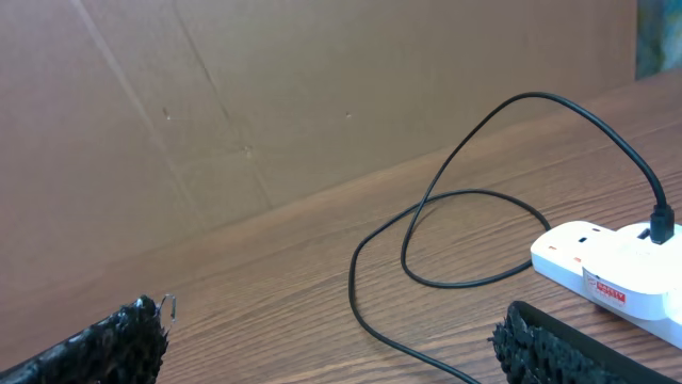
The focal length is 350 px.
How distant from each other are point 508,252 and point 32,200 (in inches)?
32.12

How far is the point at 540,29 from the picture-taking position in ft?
1.801

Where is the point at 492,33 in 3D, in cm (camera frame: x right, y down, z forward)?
(24.8, -25.1, 55.1)

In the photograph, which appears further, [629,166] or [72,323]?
[72,323]

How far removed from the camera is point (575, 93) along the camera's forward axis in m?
0.589

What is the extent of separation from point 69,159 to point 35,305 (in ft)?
1.004

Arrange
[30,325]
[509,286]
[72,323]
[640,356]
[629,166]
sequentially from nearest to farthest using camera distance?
[640,356]
[509,286]
[629,166]
[72,323]
[30,325]

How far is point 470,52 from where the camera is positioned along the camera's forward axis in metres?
0.562

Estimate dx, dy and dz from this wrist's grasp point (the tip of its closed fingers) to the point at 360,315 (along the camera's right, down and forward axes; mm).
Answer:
(23, 91, 253)

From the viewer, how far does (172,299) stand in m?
0.506

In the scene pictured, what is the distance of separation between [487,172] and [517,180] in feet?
0.166

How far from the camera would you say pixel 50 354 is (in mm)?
62

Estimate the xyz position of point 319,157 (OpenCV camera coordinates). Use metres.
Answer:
(-0.034, -0.060, 0.628)

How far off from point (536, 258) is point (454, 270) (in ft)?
0.255

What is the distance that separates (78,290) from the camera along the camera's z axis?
665mm

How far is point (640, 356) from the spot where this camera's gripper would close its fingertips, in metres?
0.249

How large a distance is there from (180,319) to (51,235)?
436 mm

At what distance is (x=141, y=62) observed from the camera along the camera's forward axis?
0.562 metres

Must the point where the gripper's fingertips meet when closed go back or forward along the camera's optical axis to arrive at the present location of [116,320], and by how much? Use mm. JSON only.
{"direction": "back", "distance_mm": 19}

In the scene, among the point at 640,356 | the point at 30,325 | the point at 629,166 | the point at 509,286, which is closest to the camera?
the point at 640,356

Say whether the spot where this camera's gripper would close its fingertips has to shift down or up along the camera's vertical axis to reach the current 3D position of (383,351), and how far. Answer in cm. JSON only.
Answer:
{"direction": "down", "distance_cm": 10.6}

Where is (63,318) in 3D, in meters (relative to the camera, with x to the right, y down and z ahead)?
(-0.468, 0.218, 0.583)

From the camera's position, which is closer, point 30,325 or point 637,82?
point 637,82

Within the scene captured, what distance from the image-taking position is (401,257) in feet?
1.296

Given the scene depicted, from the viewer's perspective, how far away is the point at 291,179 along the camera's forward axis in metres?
0.644

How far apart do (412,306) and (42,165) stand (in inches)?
27.58

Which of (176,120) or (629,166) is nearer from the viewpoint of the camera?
(629,166)
